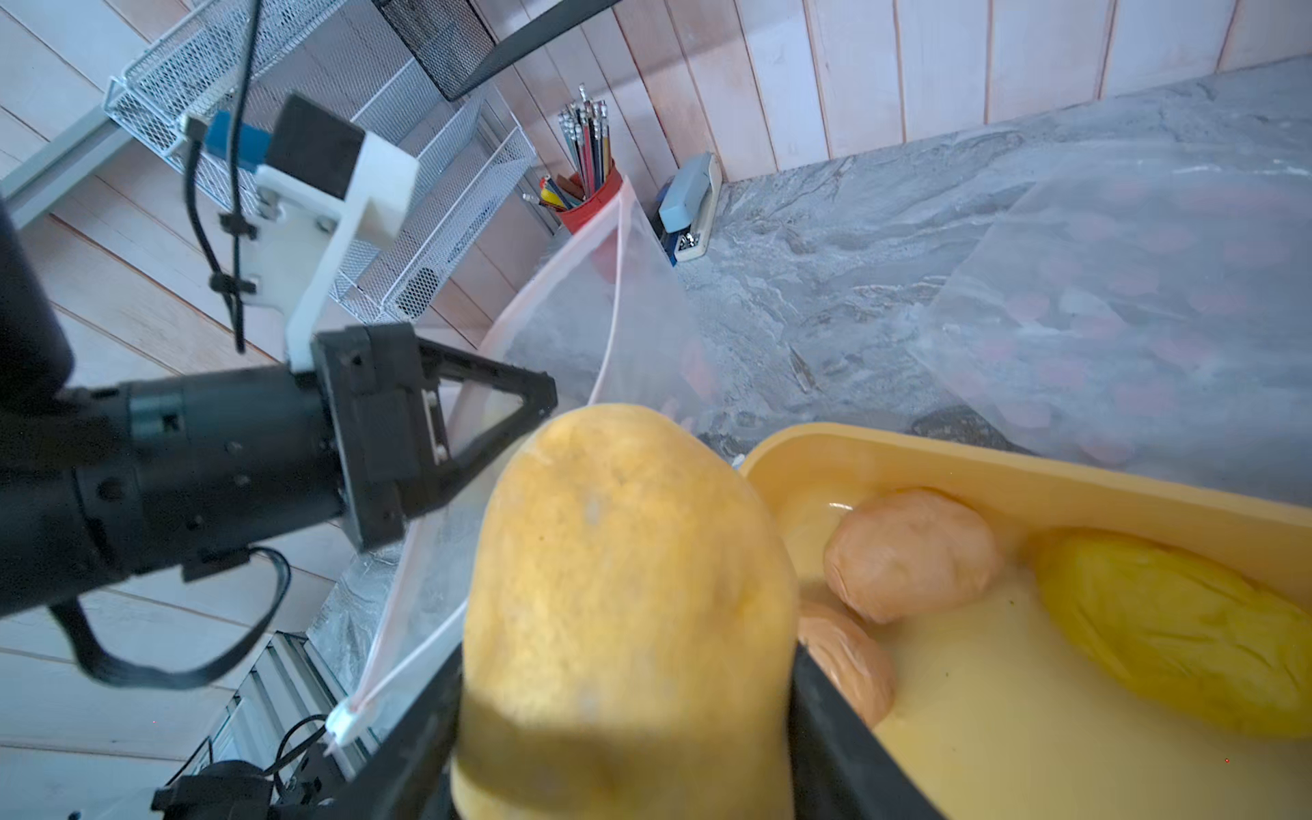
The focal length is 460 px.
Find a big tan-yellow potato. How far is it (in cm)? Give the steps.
Position in the image: (626, 567)
Opposite edges: (468, 609), (798, 617)
Size in pixels = √((798 − 468)² + (617 − 609)²) = 330 px
True size ≈ 5.7 cm
Distance from the camera = focal length × true size ÷ size in pixels = 460 × 5.7 ÷ 330 = 7.9 cm
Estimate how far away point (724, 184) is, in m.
0.639
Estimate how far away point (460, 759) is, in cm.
7.5
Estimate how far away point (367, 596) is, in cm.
55.9
